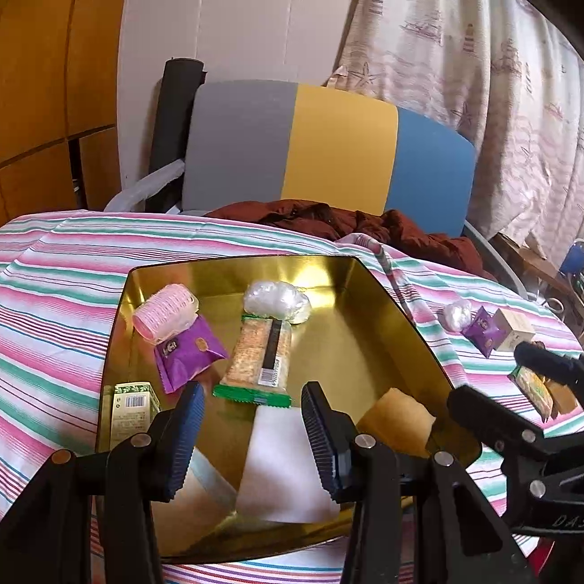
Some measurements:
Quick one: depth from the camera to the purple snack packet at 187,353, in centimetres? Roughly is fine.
23 cm or so.
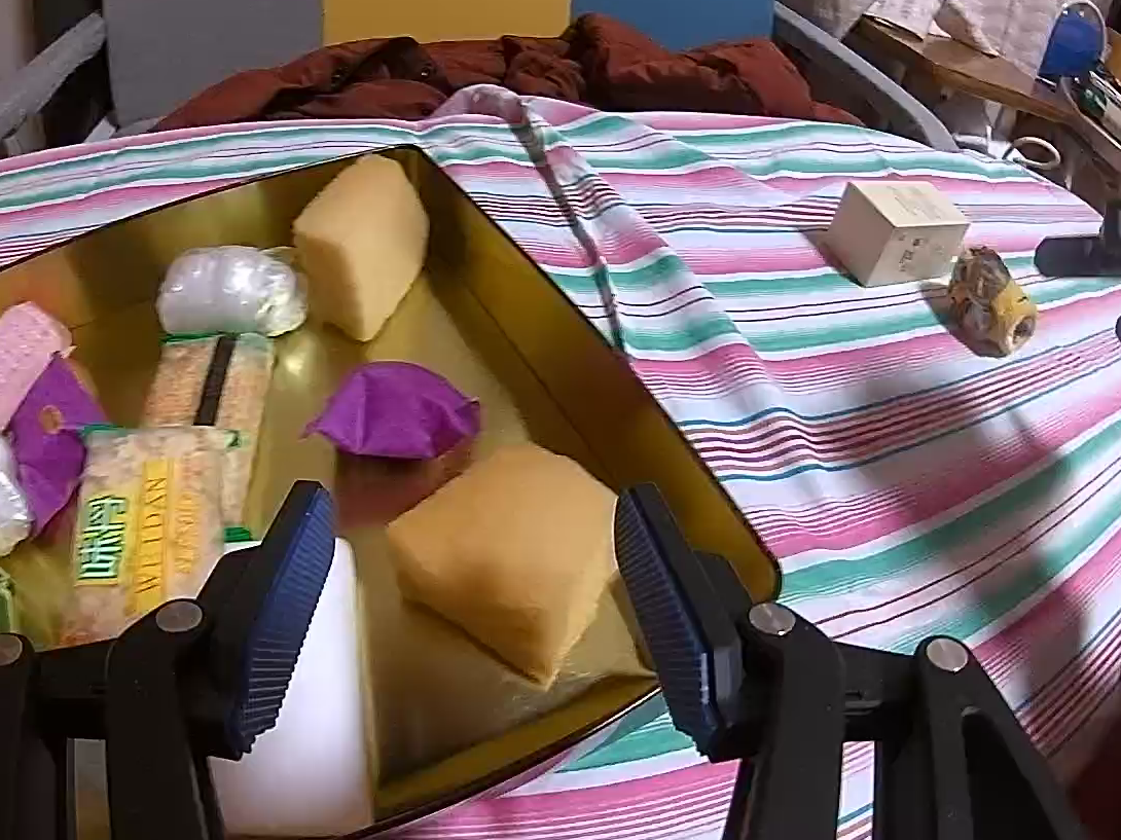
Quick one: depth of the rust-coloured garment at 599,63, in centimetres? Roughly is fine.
72 cm or so.
